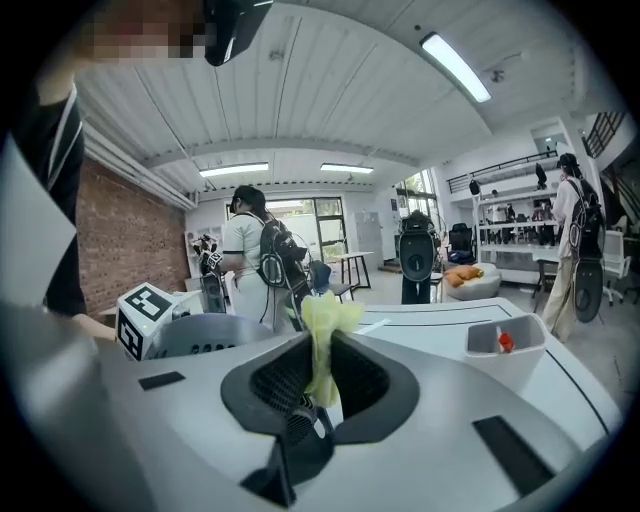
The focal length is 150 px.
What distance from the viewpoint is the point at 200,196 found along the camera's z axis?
10.293 feet

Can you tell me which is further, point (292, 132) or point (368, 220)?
point (368, 220)

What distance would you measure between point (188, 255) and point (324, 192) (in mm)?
3997

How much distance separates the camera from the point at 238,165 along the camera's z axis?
2063 mm

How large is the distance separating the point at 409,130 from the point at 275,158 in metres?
2.575

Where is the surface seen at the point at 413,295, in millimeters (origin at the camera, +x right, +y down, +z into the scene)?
(1022, 434, 1541)

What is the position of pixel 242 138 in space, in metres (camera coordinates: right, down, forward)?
(-1.266, -1.864, 1.844)

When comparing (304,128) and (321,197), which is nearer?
(304,128)

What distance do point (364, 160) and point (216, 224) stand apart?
389.6cm

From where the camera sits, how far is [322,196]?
4.136m

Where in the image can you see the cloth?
(325, 319)

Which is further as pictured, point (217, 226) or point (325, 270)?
point (217, 226)

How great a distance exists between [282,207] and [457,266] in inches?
165.91

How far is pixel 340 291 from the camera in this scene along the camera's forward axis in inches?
73.63

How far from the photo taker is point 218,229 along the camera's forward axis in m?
3.396

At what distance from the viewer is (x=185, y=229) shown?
3055 millimetres

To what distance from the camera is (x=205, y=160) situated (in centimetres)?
206.6

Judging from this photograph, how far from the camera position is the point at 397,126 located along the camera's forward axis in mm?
1929
